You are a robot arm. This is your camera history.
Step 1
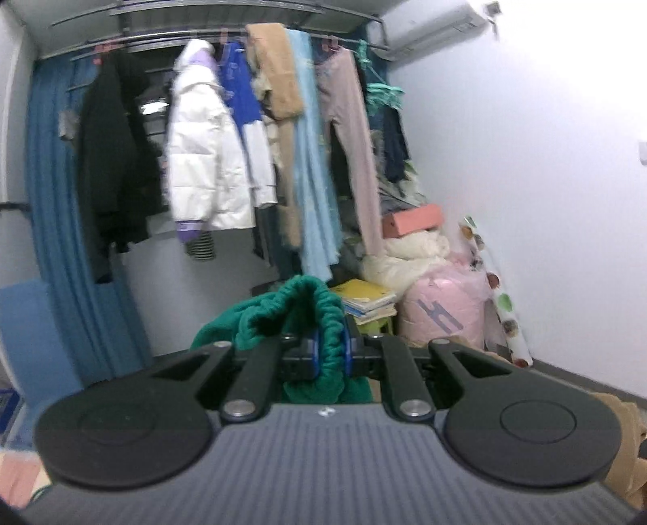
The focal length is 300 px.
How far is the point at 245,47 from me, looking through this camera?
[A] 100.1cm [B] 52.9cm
[A]
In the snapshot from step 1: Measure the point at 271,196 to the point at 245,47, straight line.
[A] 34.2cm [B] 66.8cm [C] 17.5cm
[B]
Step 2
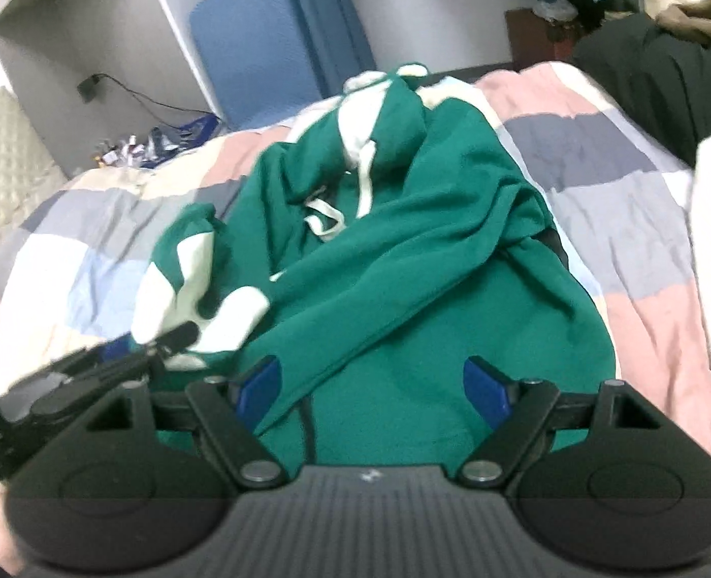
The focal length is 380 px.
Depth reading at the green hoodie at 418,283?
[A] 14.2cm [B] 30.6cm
[B]
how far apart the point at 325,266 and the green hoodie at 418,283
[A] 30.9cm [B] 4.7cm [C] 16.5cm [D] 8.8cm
[D]
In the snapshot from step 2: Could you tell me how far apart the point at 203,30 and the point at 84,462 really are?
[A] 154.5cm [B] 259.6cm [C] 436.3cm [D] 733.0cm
[A]
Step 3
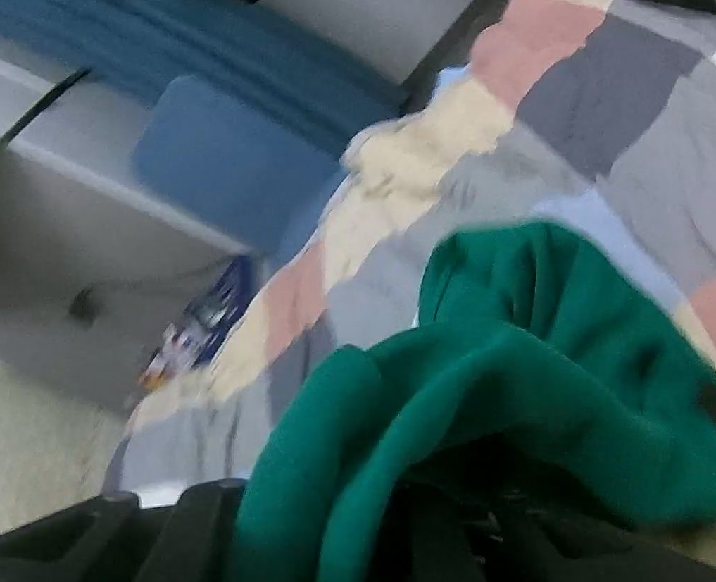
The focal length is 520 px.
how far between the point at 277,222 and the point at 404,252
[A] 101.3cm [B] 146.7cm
[A]
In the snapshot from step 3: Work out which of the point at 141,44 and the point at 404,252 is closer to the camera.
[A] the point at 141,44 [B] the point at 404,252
[B]
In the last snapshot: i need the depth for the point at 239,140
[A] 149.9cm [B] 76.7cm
[A]
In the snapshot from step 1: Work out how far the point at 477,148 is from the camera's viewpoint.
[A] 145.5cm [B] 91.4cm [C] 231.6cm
[A]
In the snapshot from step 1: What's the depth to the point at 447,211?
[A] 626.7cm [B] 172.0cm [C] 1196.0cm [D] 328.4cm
[B]
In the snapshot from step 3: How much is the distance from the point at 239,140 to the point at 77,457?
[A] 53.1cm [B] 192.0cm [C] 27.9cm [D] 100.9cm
[D]
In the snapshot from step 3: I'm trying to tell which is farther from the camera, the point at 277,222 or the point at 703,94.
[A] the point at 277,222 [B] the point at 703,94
[A]
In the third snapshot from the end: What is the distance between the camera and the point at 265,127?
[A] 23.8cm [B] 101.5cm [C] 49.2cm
[B]
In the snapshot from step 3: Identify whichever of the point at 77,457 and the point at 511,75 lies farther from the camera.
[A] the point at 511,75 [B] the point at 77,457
[B]
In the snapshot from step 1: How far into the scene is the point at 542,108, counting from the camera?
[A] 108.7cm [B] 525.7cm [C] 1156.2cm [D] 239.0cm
[A]
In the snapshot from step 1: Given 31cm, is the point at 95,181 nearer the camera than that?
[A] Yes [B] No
[B]
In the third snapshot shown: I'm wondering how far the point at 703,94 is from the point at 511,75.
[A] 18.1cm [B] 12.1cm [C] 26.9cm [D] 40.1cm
[C]
